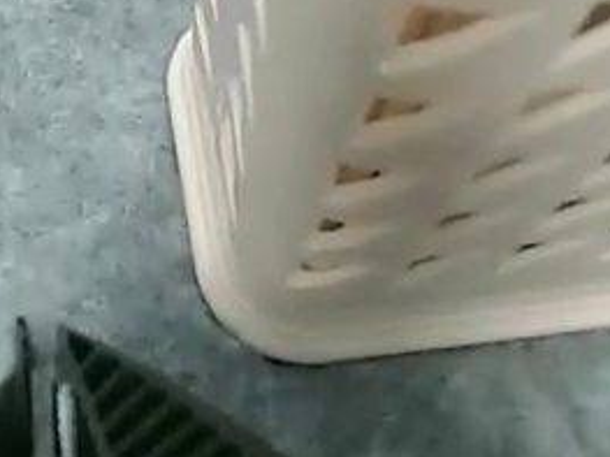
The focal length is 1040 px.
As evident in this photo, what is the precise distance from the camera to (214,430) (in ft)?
0.35

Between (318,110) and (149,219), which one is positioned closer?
(318,110)

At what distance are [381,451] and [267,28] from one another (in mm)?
80

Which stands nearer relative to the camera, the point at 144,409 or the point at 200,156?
the point at 144,409

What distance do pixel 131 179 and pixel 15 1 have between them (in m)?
0.04

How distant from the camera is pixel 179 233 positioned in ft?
0.55

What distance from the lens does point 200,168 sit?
16.6 centimetres

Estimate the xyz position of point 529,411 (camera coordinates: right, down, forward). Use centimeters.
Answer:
(3.2, 2.7, 16.3)

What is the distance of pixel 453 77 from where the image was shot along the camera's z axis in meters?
0.10

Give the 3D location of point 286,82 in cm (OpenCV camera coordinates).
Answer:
(-0.2, -1.4, 10.1)

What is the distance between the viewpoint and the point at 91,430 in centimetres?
10.5

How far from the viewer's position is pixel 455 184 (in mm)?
120

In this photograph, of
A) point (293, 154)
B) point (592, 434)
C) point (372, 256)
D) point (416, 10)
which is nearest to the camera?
point (416, 10)

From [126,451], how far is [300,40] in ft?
0.14

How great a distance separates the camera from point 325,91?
3.88 inches

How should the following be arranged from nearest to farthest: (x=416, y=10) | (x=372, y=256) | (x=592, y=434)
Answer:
(x=416, y=10), (x=372, y=256), (x=592, y=434)

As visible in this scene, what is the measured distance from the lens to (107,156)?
0.17 metres

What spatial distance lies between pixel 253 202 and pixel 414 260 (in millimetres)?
23

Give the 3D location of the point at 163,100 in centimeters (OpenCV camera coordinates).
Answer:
(-2.4, -2.2, 17.5)

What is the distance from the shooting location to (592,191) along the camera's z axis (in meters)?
0.13

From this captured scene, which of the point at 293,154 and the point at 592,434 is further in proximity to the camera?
the point at 592,434

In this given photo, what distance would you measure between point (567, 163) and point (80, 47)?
9.1 cm
